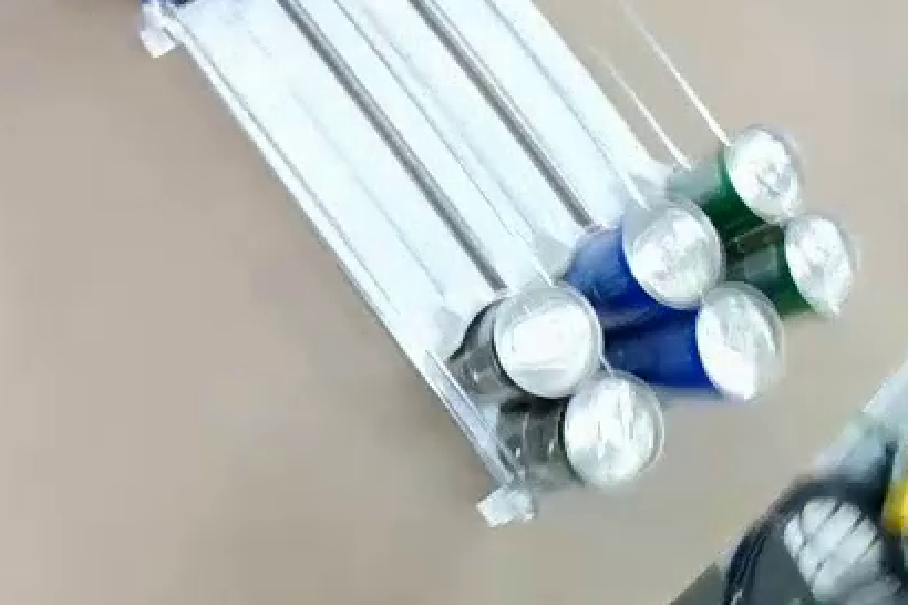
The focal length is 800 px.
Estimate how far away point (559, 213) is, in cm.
49.7
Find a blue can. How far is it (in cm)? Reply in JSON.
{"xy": [641, 269], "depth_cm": 36.3}
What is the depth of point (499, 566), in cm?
48.6
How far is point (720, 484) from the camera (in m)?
0.531
